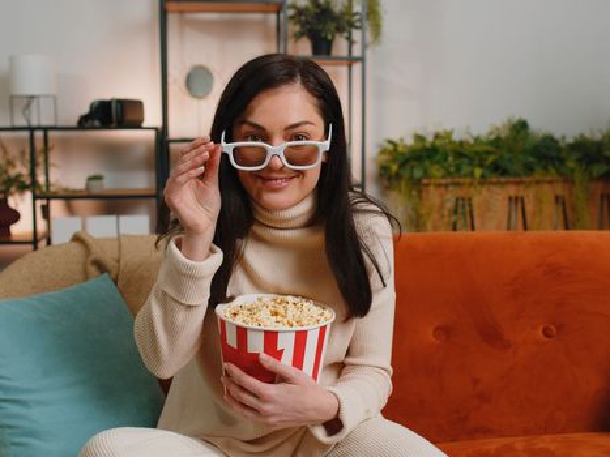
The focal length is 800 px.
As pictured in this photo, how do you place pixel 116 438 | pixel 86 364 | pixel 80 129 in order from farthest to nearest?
pixel 80 129 → pixel 86 364 → pixel 116 438

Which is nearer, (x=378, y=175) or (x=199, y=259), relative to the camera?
(x=199, y=259)

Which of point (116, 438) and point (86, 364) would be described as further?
point (86, 364)

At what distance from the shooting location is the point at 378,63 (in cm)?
404

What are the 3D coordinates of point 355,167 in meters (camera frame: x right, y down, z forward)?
(0.26, -0.31, 4.11)

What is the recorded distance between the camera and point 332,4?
378 centimetres

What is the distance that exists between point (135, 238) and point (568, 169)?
2381 mm

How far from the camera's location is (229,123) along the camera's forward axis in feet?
4.81

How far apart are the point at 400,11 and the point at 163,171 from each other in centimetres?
143

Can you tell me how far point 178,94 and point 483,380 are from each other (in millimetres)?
2492

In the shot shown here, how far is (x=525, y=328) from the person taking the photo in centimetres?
194

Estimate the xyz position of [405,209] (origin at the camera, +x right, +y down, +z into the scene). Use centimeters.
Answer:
(48, -9, 380)

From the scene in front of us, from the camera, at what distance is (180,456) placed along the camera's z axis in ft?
4.43

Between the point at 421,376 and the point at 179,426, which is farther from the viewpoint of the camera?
the point at 421,376

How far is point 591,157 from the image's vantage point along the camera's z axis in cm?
380

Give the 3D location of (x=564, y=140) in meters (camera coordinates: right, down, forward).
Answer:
(1.32, -0.45, 4.09)

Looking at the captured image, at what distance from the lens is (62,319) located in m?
1.72

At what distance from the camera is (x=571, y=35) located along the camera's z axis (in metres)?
4.14

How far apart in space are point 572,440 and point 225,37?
2.72 metres

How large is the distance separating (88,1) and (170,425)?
2.80 meters

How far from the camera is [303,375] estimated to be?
4.13 ft

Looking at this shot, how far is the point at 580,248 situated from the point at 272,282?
34.1 inches

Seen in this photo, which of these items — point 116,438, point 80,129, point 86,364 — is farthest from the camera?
point 80,129
